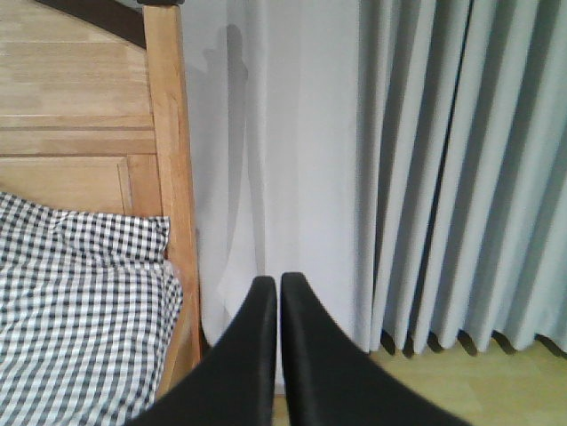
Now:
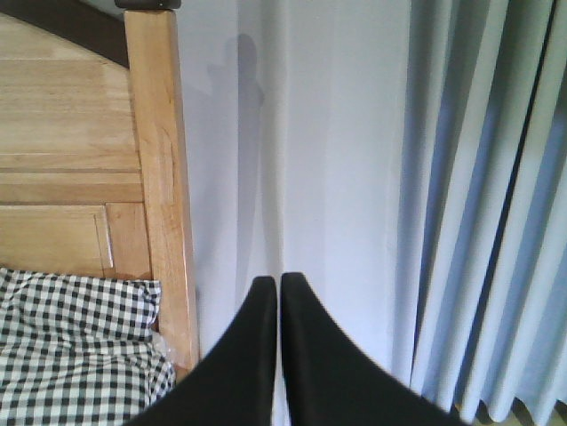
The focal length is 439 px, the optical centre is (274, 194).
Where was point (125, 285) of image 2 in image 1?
[142, 220]
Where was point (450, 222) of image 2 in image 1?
[398, 177]
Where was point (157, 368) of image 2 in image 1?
[168, 281]
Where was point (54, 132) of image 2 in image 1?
[88, 98]
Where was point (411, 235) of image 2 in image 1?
[368, 187]
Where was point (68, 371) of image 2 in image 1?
[104, 274]
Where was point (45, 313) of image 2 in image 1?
[81, 239]
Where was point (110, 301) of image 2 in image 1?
[130, 232]
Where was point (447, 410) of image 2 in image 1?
[404, 339]
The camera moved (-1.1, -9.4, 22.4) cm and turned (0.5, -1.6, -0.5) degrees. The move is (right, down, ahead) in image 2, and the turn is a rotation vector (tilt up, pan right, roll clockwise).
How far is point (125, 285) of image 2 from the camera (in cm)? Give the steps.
In image 1: (142, 220)
Lens distortion: small
With the camera's turn undone = (142, 220) rotated by (-0.5, 1.6, 0.5) degrees = (155, 223)
Disparity in y = 223 - 285 = -62 px
Pixels from centre = 223 - 194 = 29 px
Depth = (focal length · move down - pixels from centre · move ahead) / disparity = (439 · (-9.4) - 29 · 22.4) / (-62) = (-4126.6 - 649.6) / (-62) = -4776.2 / (-62) = 77.0 cm
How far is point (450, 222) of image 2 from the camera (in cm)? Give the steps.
In image 1: (398, 177)
Lens distortion: small
With the camera's turn undone = (398, 177) rotated by (-0.5, 1.6, 0.5) degrees = (411, 182)
Disparity in y = 182 - 222 = -40 px
Pixels from centre = 182 - 194 = -12 px
Depth = (focal length · move down - pixels from centre · move ahead) / disparity = (439 · (-9.4) - (-12) · 22.4) / (-40) = (-4126.6 - (-268.8)) / (-40) = -3857.8 / (-40) = 96.4 cm
